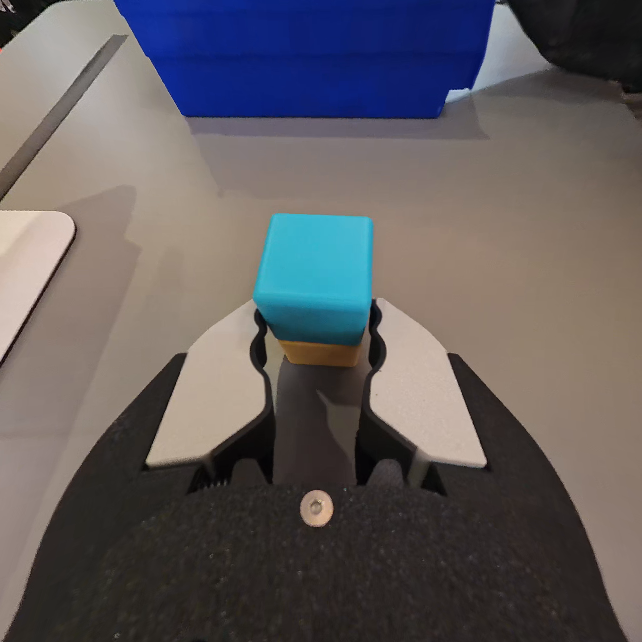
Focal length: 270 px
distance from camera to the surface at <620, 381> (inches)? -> Its depth is about 6.1 inches.
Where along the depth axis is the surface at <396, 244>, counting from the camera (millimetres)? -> The camera is 203 millimetres from the surface at <396, 244>.
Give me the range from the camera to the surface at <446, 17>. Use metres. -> Approximately 0.194 metres.
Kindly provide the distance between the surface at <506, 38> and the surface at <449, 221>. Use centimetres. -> The distance is about 30.7 centimetres.
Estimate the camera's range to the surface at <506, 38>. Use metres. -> About 0.321 metres.
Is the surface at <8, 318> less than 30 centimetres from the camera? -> yep
